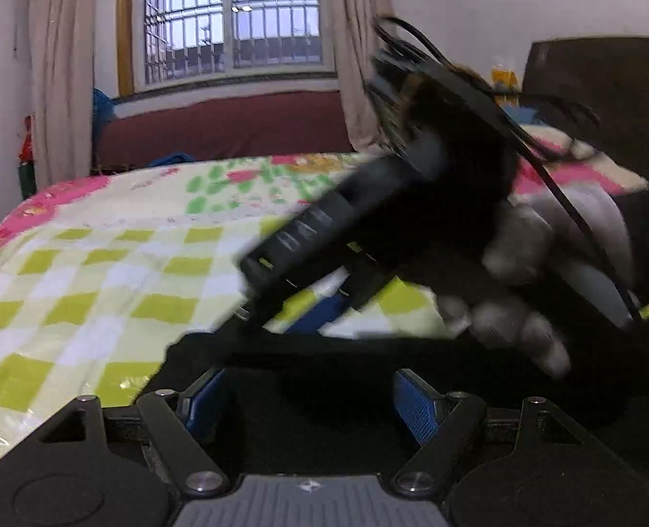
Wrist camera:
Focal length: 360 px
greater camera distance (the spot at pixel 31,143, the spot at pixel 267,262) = the spot at pixel 31,143
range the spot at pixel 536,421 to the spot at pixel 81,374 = 27 centimetres
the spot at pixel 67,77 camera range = 165 centimetres
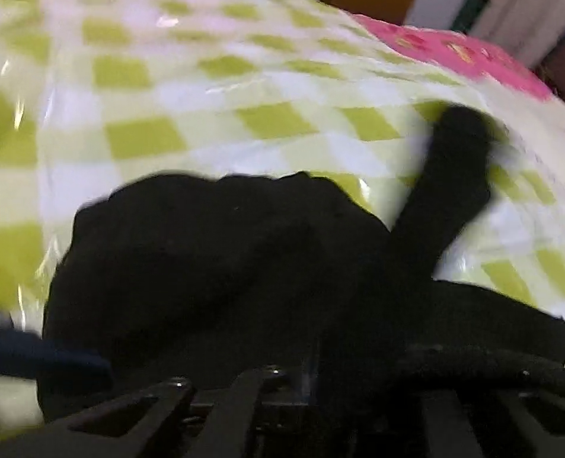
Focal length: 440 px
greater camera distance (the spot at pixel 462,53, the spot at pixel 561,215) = the spot at pixel 462,53
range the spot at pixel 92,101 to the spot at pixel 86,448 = 33 centimetres
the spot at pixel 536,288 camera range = 33 centimetres
